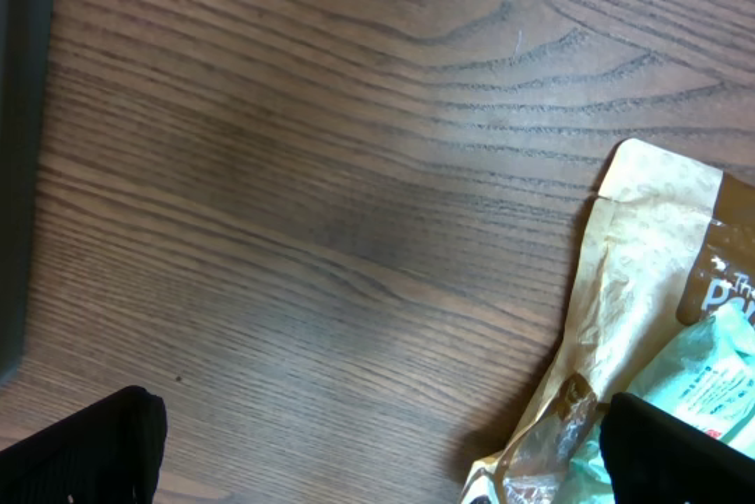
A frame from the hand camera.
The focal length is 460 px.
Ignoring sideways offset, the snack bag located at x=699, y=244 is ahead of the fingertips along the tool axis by 10.0 centimeters.
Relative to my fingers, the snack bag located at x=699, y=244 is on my right.
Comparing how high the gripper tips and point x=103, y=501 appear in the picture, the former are higher.
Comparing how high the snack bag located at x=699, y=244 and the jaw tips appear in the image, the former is higher.
